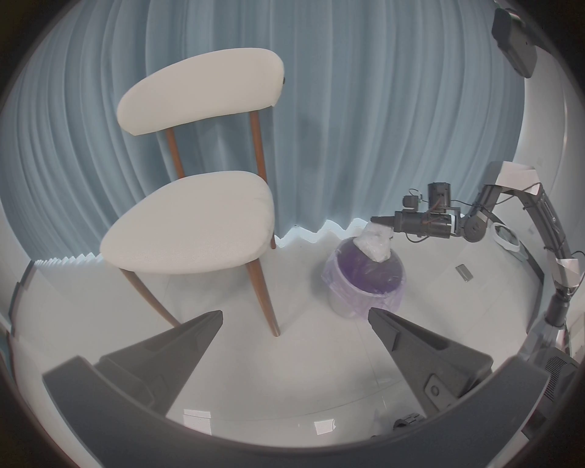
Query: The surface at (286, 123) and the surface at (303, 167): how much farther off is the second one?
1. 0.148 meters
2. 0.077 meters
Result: 1.
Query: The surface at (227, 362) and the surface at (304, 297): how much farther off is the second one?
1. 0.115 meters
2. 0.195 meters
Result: 2.
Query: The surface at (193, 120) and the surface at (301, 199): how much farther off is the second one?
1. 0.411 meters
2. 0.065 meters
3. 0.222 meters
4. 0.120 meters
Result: 1.
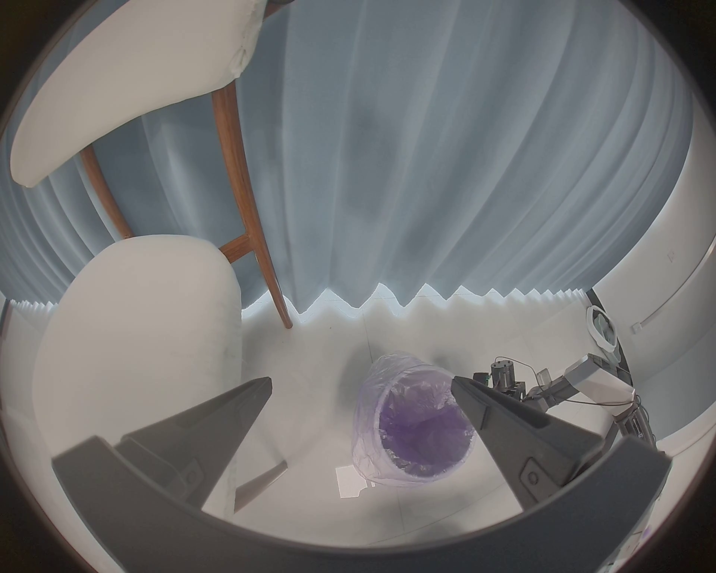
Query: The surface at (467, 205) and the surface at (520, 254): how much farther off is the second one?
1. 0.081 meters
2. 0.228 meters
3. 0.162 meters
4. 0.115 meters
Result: 2.
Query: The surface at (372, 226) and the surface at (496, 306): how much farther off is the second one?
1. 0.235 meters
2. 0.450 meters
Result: 2.
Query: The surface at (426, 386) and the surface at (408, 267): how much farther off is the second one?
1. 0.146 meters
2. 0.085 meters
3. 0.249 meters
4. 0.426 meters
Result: 3.
